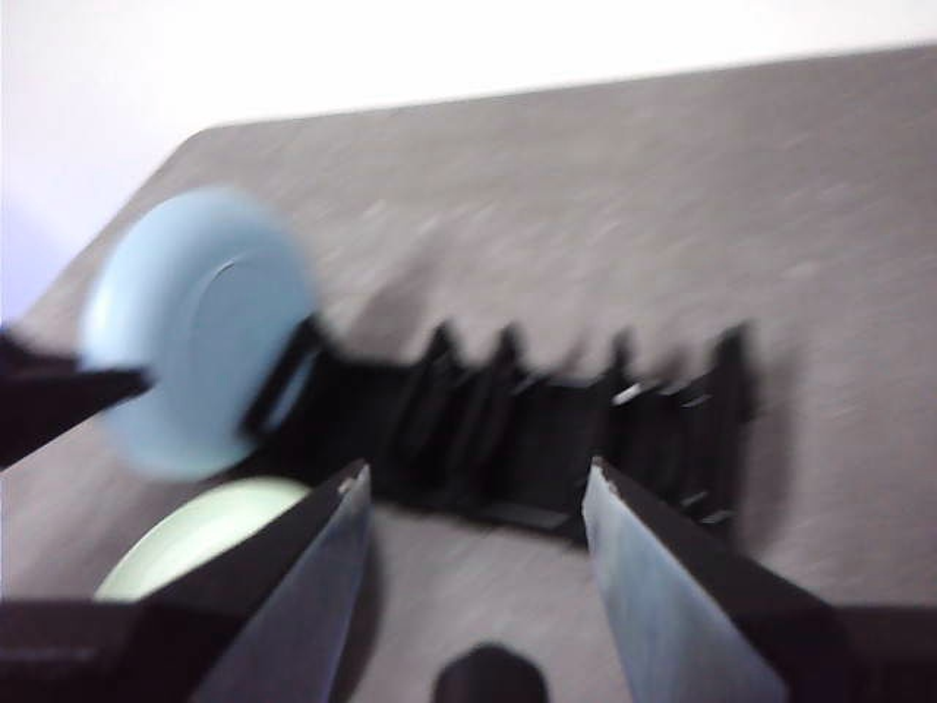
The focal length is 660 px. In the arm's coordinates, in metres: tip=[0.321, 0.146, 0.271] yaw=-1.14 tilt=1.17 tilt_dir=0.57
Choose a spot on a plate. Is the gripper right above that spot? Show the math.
Plate: at (199, 299)
Spot straight below the gripper: below the picture
Gap right in the picture ≈ -0.190 m
Gap up in the picture ≈ 0.204 m
Picture right, in the arm's axes = (cos(yaw), sin(yaw)) = (cos(-1.14), sin(-1.14)) = (0.418, -0.909)
Picture up, in the arm's axes = (-sin(yaw), cos(yaw)) = (0.909, 0.418)
Move = gap right * picture right + gap up * picture up = -0.190 * (0.418, -0.909) + 0.204 * (0.909, 0.418) = (0.106, 0.258) m
Target = tip + move = (0.321, 0.146) + (0.106, 0.258) = (0.427, 0.404) m
Distance to move = sqrt(0.106^2 + 0.258^2) = 0.279 m
Lined up (within 0.02 m)? 0.279 >= 0.02, so no
